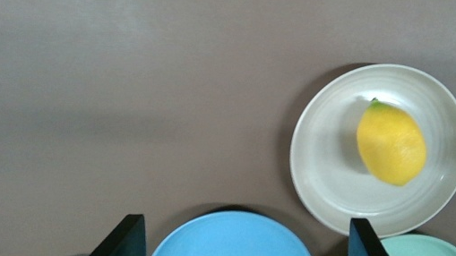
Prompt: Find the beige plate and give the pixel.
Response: (321, 172)

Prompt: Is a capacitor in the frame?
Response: no

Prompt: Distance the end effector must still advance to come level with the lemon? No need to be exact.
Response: 0.17m

